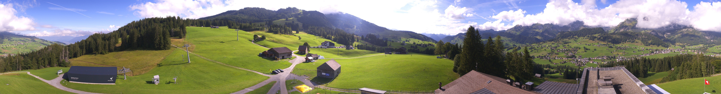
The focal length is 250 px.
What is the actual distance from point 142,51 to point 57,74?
16.7 meters

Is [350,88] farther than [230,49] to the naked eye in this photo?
No

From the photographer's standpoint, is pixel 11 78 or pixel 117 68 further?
pixel 117 68

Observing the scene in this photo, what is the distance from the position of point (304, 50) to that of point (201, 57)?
90.6ft

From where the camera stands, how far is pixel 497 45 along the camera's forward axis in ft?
174

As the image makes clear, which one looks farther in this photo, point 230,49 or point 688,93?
point 230,49

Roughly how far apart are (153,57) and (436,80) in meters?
57.2

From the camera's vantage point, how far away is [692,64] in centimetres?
5934

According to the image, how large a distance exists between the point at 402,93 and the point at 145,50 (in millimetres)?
63493

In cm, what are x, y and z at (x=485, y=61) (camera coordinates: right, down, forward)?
(1950, 231, 3938)

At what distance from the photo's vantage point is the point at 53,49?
5372cm

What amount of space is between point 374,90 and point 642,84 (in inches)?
953

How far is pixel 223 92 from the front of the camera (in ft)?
109

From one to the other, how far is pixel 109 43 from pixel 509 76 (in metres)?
87.2

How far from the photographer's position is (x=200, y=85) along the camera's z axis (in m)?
37.1

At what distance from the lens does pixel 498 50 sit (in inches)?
2015

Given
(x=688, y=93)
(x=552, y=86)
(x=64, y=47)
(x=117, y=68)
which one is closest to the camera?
(x=552, y=86)

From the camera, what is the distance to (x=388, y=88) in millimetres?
30984

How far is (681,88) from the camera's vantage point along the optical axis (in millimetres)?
34719

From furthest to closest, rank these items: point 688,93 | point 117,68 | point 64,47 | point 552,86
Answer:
point 64,47 > point 117,68 > point 688,93 > point 552,86

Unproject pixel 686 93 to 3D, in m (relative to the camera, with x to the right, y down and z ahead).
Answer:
(41.04, 5.89, 31.94)

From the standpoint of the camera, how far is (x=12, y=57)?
156 ft

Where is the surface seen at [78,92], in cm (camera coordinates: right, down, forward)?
(-3646, 593, 3275)
